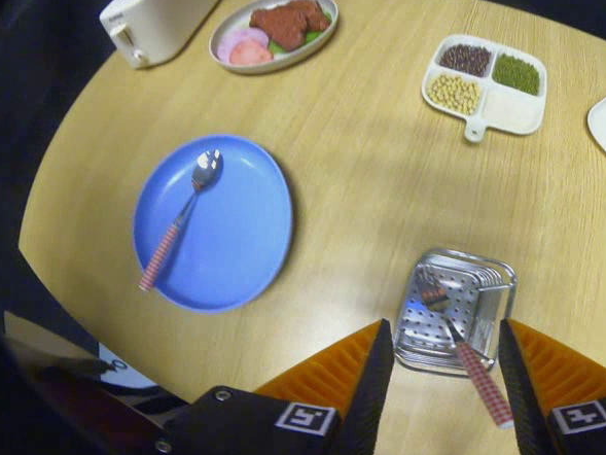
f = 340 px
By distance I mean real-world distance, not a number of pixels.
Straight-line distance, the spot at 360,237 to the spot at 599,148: 0.32 m.
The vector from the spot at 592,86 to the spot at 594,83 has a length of 0.01 m.
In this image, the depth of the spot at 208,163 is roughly 0.38 m.
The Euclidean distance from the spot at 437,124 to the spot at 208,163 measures 0.27 m.
